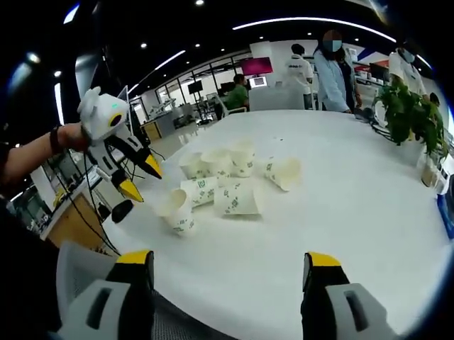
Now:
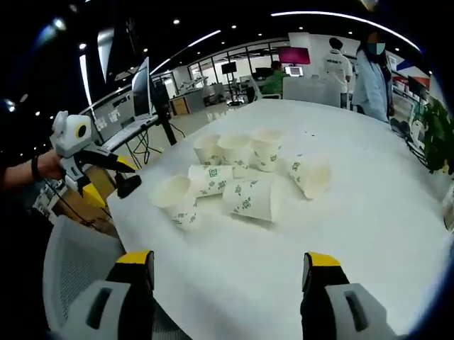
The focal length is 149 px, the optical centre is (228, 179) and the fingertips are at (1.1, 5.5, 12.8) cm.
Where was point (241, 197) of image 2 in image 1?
[230, 198]
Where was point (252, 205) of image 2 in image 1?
[239, 203]
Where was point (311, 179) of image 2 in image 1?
[284, 175]
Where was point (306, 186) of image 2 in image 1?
[281, 181]
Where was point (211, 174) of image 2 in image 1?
[200, 185]
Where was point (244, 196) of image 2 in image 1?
[232, 197]
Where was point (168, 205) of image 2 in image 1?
[170, 213]
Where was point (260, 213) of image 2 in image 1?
[247, 209]
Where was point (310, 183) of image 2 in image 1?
[284, 178]
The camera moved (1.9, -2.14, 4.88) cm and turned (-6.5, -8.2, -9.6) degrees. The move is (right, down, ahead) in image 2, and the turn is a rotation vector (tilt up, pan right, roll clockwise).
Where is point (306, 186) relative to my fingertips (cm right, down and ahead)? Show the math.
Match in image 1: (281, 181)
Lens distortion: too large to triangulate
Estimated depth ≈ 24.5 cm
Right of the camera ≈ 14.1 cm
Down from the camera ≈ 1.2 cm
Offset = (right, down, depth) − fingertips = (14.1, 1.2, 24.5) − (1.1, 5.5, 12.8) = (13.0, -4.3, 11.7) cm
If I closed now, would that point be between the fingertips? no
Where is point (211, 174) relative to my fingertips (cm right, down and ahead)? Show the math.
Match in image 1: (200, 185)
Lens distortion: small
Without the rotation = (200, 185) rotated by (6.5, 8.2, 9.6) degrees = (222, 165)
Shift in x = 222 − 211 = 11 px
Pixels from centre = 222 − 228 = -6 px
Depth = (focal length × move right − pixels from centre × move ahead) ÷ shift = (149 × 1.9 − (-6) × 4.88) ÷ 11 = (283.1 − (-29.28)) ÷ 11 = 312.38 ÷ 11 = 28.4 cm
Right of the camera = (x − centre x) × depth ÷ focal length = (211 − 228) × 28.4 ÷ 149 = -3.2 cm
Down from the camera = (y − centre y) × depth ÷ focal length = (174 − 179) × 28.4 ÷ 149 = -1.0 cm
Offset = (right, down, depth) − fingertips = (-3.2, -1.0, 28.4) − (1.1, 5.5, 12.8) = (-4.3, -6.5, 15.6) cm
If I closed now, would that point be between the fingertips? no
